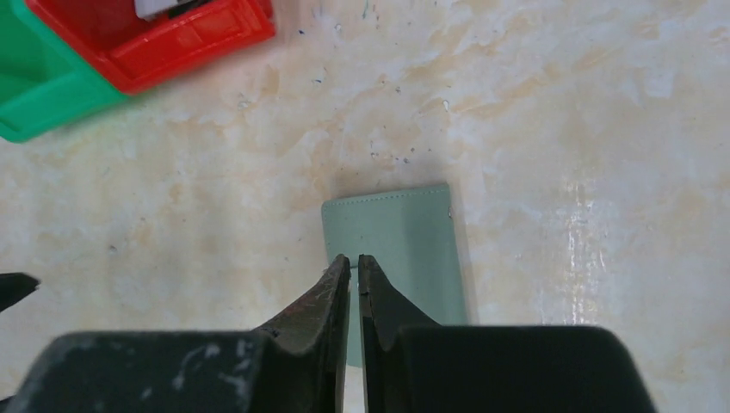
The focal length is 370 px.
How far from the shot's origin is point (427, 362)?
0.03 m

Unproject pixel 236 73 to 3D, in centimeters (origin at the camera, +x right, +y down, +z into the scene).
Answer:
(-9.0, -9.4, 25.8)

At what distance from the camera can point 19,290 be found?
0.20 m

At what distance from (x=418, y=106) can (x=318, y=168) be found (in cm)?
7.4

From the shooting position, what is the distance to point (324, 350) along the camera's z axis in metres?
0.06

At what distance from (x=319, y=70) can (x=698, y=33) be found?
0.656ft

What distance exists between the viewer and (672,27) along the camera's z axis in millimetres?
181

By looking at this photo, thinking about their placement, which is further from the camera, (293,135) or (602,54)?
(293,135)

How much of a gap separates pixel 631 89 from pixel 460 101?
85 millimetres

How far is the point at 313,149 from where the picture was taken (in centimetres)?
24.4

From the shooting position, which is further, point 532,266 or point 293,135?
point 293,135

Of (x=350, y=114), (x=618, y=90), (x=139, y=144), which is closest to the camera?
(x=618, y=90)

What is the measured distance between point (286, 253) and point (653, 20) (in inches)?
9.63

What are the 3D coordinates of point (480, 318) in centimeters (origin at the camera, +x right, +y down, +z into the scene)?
(6.8, 6.5, 21.9)

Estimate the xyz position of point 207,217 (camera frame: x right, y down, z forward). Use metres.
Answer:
(-0.116, 0.006, 0.273)

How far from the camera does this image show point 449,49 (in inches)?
8.41

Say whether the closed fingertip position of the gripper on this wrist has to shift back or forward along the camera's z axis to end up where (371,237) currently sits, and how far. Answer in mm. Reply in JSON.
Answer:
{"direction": "forward", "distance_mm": 79}

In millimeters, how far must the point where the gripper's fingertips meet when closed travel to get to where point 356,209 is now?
85

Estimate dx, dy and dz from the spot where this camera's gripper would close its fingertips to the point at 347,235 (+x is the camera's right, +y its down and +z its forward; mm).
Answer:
(-7, -4, 85)

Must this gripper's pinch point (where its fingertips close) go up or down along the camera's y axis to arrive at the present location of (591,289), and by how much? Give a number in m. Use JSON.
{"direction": "down", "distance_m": 0.023}

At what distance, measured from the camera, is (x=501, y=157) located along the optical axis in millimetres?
209

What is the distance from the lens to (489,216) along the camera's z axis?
21.3 cm

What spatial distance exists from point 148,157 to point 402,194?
0.666 feet

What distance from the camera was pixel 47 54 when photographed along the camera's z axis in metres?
0.31

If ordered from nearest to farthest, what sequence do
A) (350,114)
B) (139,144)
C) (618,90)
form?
(618,90), (350,114), (139,144)

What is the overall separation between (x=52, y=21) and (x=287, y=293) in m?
0.21

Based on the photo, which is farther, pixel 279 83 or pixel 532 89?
pixel 279 83
